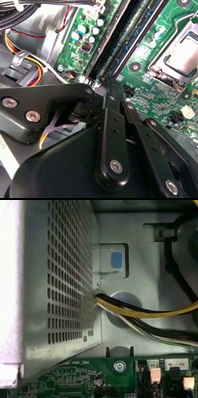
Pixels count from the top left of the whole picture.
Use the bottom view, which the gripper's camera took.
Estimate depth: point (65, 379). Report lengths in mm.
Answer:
203 mm
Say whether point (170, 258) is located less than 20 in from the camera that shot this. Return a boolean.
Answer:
true
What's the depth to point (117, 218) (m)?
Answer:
0.222 m
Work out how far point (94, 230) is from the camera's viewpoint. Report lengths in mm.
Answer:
190 mm
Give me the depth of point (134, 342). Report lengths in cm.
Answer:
20.9 cm
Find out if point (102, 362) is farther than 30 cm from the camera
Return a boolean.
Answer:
false
